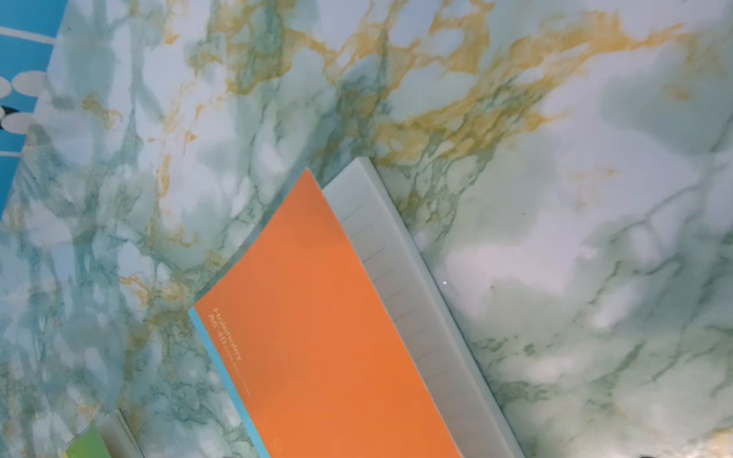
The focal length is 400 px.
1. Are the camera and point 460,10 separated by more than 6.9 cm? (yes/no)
Yes.
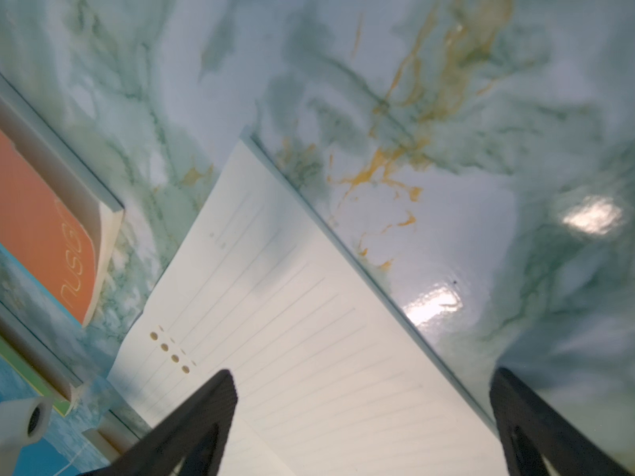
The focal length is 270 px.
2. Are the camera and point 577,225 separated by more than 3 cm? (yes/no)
Yes.
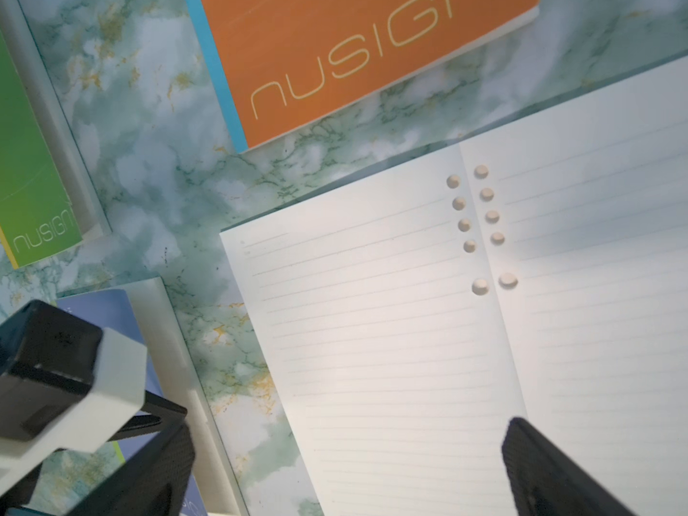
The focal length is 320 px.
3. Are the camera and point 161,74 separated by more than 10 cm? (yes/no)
Yes.
